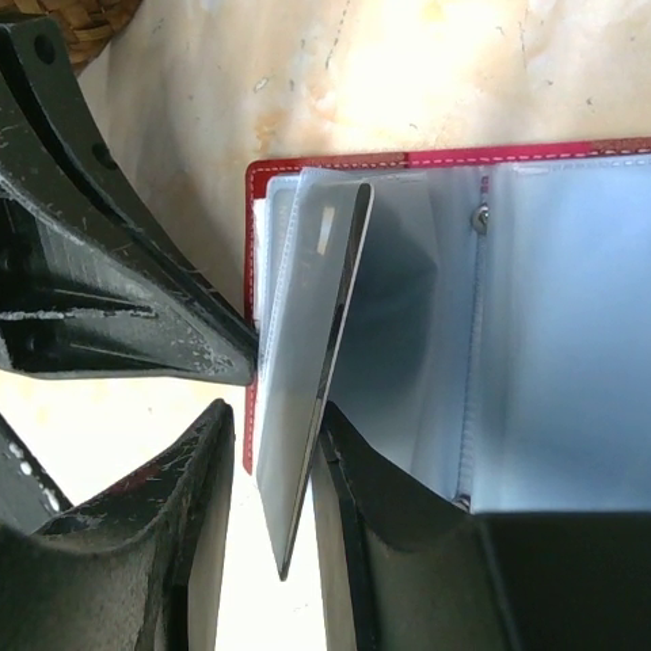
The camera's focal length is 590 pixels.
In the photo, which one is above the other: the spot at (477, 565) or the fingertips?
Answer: The fingertips.
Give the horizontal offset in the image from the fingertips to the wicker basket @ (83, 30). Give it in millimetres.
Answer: 75 millimeters to the left.
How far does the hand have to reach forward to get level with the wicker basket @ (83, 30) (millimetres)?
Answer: ~152 millimeters.
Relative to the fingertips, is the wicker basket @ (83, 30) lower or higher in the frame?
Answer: Higher.
